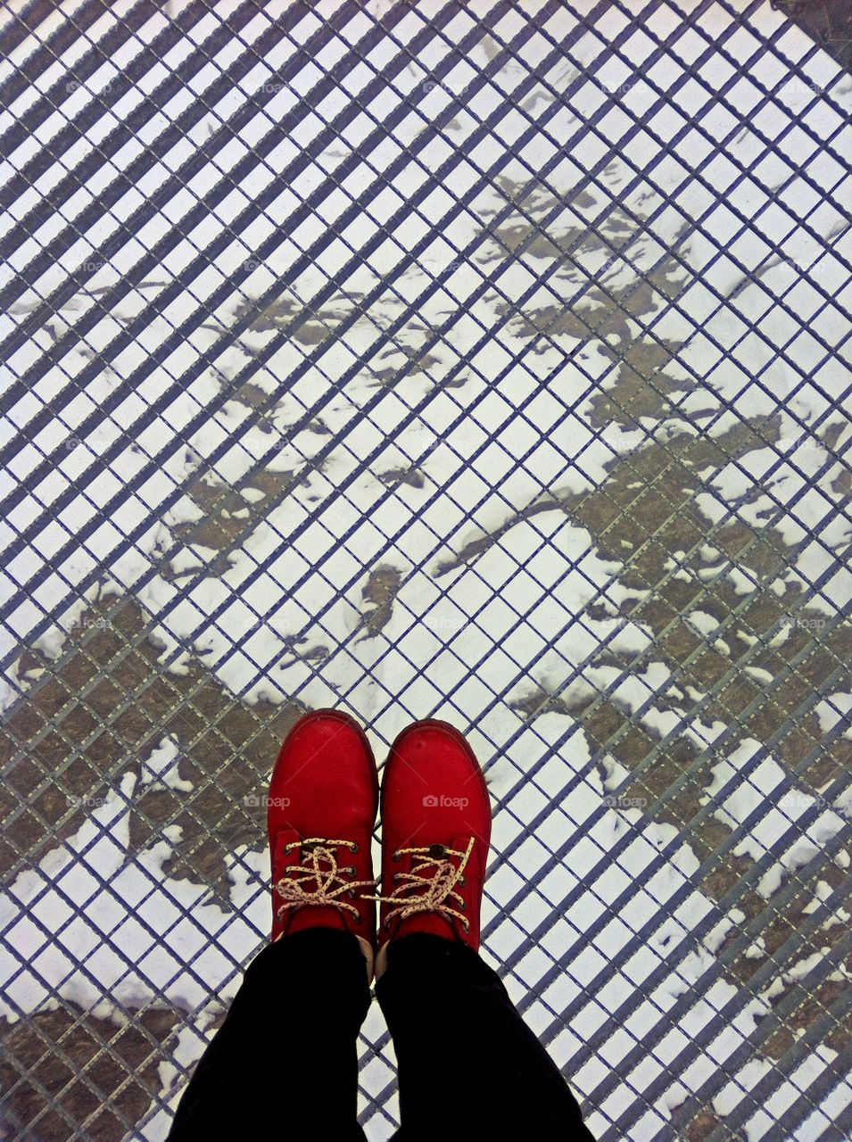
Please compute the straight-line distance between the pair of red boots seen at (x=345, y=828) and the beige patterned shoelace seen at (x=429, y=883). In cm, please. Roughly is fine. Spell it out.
nine centimetres
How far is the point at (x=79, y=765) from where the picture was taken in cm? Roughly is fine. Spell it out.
eighty-nine centimetres
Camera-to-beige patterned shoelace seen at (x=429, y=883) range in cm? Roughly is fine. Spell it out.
eighty-one centimetres
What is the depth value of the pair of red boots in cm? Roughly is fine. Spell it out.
eighty-three centimetres
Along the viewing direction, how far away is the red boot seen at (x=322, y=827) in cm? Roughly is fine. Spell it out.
eighty-three centimetres
